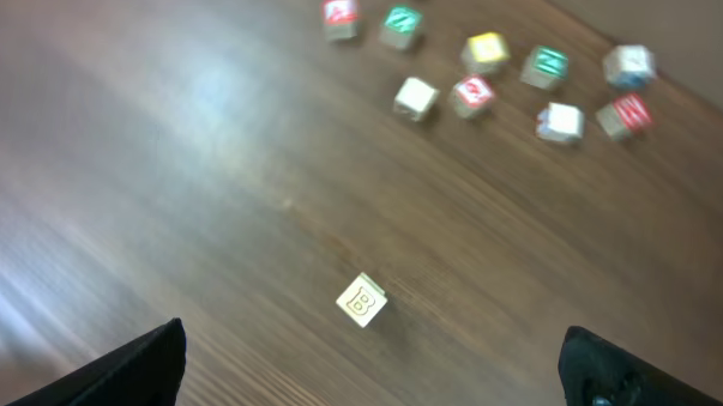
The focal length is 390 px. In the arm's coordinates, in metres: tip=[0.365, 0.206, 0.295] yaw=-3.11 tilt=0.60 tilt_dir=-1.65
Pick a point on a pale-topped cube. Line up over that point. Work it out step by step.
Pale-topped cube: at (361, 301)
Going straight down, the gripper lands at: (350, 288)
Offset right in the image ≈ 0.012 m
Offset up in the image ≈ -0.012 m
Image right, in the arm's axes = (cos(yaw), sin(yaw)) = (cos(-3.11), sin(-3.11)) = (-1.000, -0.032)
Image up, in the arm's axes = (-sin(yaw), cos(yaw)) = (0.032, -1.000)
Move = offset right × image right + offset up × image up = 0.012 × (-1.000, -0.032) + (-0.012) × (0.032, -1.000) = (-0.012, 0.012) m
New position = tip + move = (0.365, 0.206) + (-0.012, 0.012) = (0.353, 0.218) m
Distance to move = √((-0.012)² + 0.012²) = 0.017 m
Lined up before the move (within 0.02 m)? 0.017 < 0.02, so yes
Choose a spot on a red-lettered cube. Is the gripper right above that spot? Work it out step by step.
Red-lettered cube: at (625, 120)
Going straight down, the gripper lands at: (350, 288)
Offset right in the image ≈ 0.289 m
Offset up in the image ≈ 0.176 m
Image right, in the arm's axes = (cos(yaw), sin(yaw)) = (cos(-3.11), sin(-3.11)) = (-1.000, -0.032)
Image up, in the arm's axes = (-sin(yaw), cos(yaw)) = (0.032, -1.000)
Move = offset right × image right + offset up × image up = 0.289 × (-1.000, -0.032) + 0.176 × (0.032, -1.000) = (-0.283, -0.185) m
New position = tip + move = (0.365, 0.206) + (-0.283, -0.185) = (0.082, 0.021) m
Distance to move = √((-0.283)² + (-0.185)²) = 0.338 m
Lined up (within 0.02 m)? 0.338 ≥ 0.02, so no
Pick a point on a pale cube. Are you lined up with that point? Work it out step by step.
Pale cube: at (561, 119)
Going straight down, the gripper lands at: (350, 288)
Offset right in the image ≈ 0.218 m
Offset up in the image ≈ 0.175 m
Image right, in the arm's axes = (cos(yaw), sin(yaw)) = (cos(-3.11), sin(-3.11)) = (-1.000, -0.032)
Image up, in the arm's axes = (-sin(yaw), cos(yaw)) = (0.032, -1.000)
Move = offset right × image right + offset up × image up = 0.218 × (-1.000, -0.032) + 0.175 × (0.032, -1.000) = (-0.212, -0.182) m
New position = tip + move = (0.365, 0.206) + (-0.212, -0.182) = (0.153, 0.024) m
Distance to move = √((-0.212)² + (-0.182)²) = 0.279 m
Lined up (within 0.02 m)? 0.279 ≥ 0.02, so no
